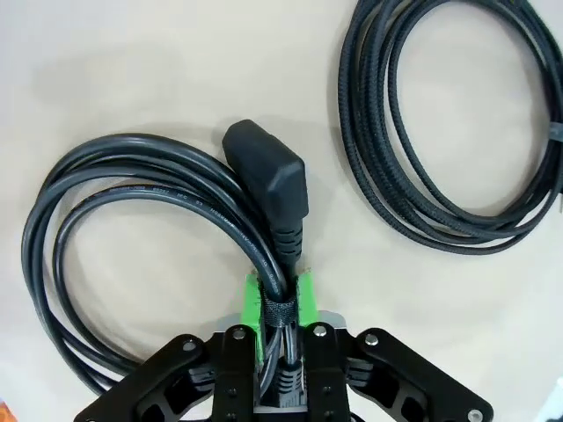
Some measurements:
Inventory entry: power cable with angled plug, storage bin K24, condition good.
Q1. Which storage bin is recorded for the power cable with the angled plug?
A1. The recorded storage bin is K24.

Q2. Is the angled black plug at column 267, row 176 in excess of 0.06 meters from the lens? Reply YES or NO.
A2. YES.

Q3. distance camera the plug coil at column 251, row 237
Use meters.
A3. 0.127

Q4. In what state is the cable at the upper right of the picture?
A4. Coiled and bundled

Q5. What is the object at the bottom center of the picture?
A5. It is a black mechanical gripper with green fingertips.

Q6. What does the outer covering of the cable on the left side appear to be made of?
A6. Smooth black plastic or rubber

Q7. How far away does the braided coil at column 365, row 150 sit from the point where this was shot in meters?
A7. 0.131

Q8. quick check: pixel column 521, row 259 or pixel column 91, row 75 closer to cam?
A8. pixel column 91, row 75

